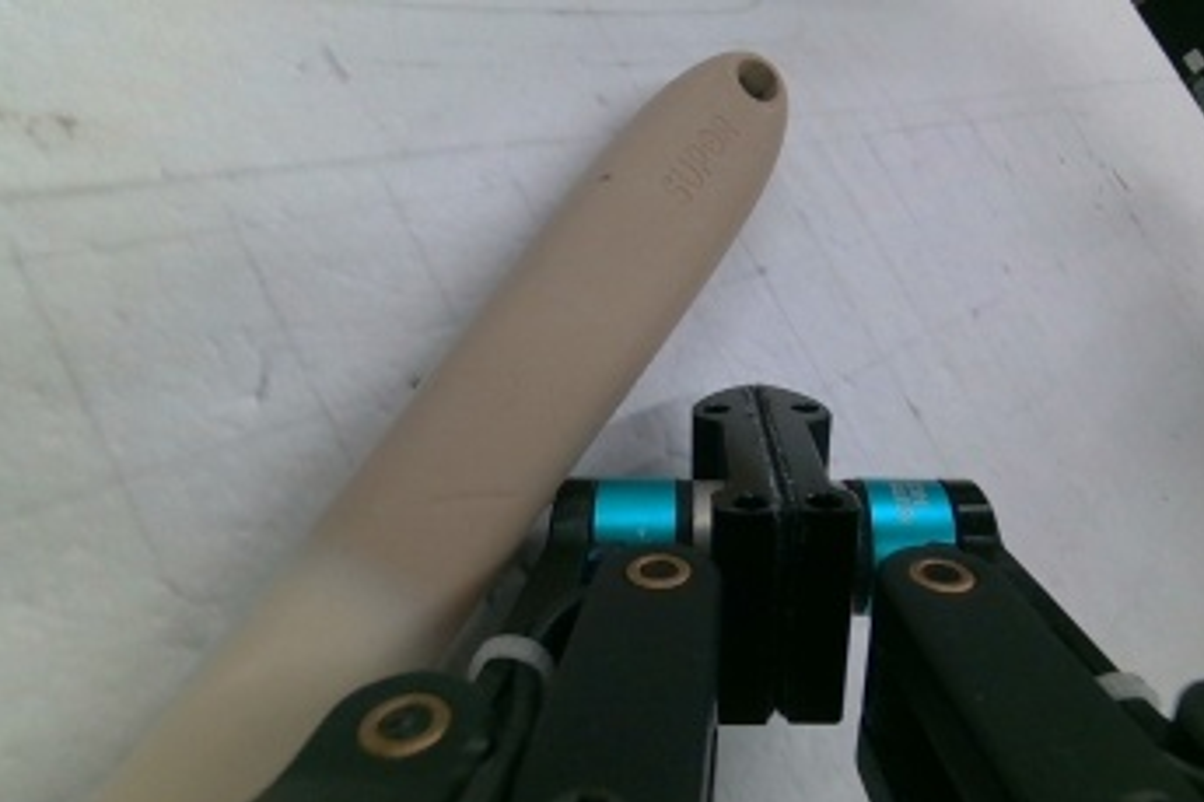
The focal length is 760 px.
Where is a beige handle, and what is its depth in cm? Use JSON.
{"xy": [365, 604], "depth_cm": 6.3}
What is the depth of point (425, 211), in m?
0.10
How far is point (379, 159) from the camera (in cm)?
10.0
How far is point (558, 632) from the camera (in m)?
0.07
